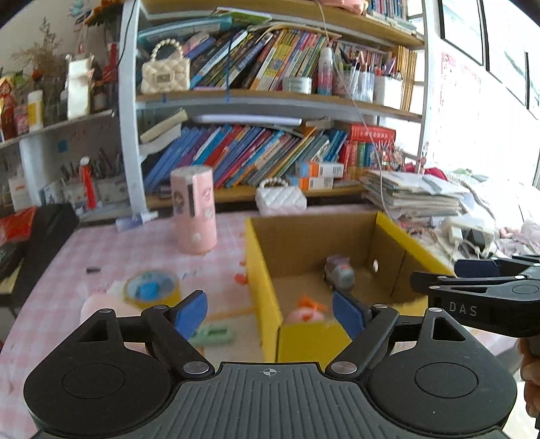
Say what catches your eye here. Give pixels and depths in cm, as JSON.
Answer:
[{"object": "pink-checked counter", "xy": [135, 250], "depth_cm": 49.8}]

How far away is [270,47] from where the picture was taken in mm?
582

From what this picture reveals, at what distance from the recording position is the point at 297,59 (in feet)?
2.019

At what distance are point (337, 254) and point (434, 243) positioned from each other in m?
0.324

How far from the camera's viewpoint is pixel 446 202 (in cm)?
60.6

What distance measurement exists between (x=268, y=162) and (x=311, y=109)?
0.267 metres

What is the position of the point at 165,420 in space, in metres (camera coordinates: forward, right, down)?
(0.039, -0.022, 0.040)

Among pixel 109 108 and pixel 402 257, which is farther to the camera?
pixel 109 108

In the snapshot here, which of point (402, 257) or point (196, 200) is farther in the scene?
point (196, 200)

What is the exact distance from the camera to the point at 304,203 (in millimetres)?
665

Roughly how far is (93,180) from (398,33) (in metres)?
1.131

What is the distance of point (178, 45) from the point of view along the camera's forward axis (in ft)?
1.531

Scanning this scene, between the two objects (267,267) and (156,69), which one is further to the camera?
(156,69)

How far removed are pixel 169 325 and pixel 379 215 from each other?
1.381 feet

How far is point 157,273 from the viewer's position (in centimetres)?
37.6

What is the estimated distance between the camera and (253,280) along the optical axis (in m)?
0.344

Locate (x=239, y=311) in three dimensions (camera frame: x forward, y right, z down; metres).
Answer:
(0.365, -0.048, 0.117)

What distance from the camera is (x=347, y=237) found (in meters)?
0.437
